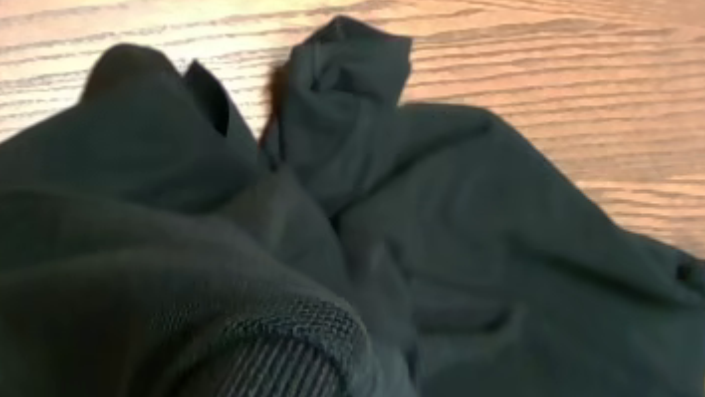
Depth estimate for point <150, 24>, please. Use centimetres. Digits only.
33.3

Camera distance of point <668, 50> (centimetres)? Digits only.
53.1

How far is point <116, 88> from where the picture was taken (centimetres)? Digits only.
30.6

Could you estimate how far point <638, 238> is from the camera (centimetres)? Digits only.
47.7

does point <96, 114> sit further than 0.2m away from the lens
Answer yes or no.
yes

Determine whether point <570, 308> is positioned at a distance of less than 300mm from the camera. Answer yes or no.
no

